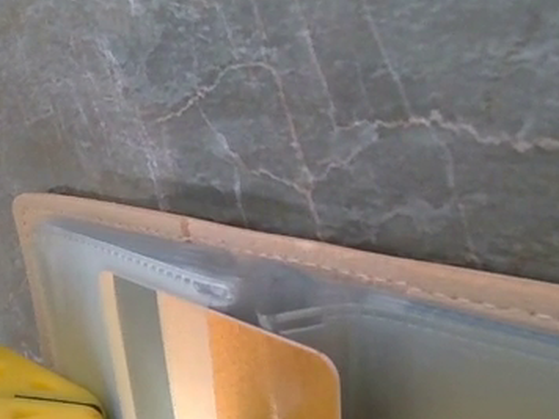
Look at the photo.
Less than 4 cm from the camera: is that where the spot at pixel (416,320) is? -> no
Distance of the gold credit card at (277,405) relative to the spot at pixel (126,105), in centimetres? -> ~5.9 cm
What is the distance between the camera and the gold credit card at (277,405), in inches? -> ~3.2 in
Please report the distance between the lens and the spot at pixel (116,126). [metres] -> ~0.113 m
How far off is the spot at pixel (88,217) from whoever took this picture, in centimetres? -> ~12.6 cm
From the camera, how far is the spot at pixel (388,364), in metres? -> ~0.078 m
